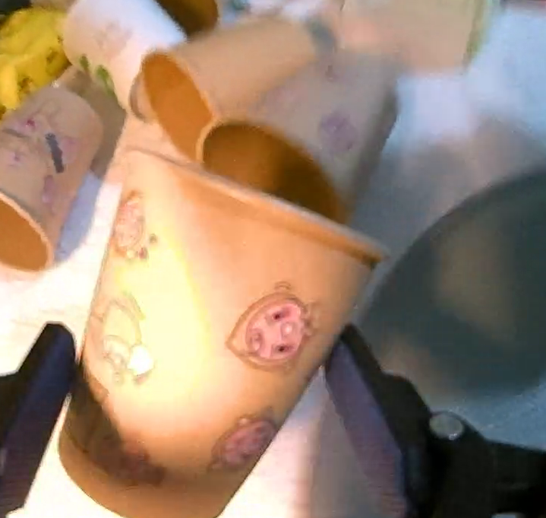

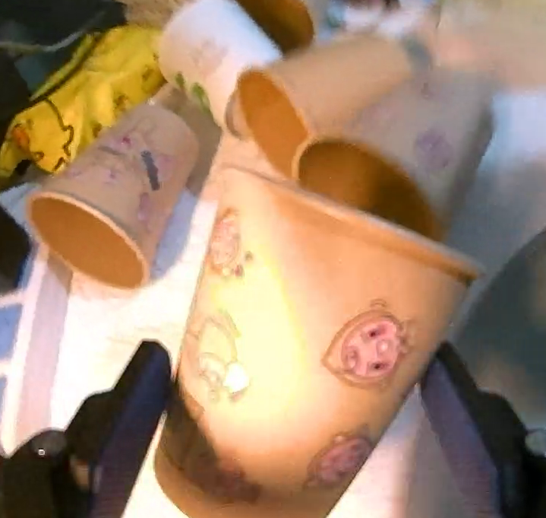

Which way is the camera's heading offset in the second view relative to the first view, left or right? Left
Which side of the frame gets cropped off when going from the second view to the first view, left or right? Left
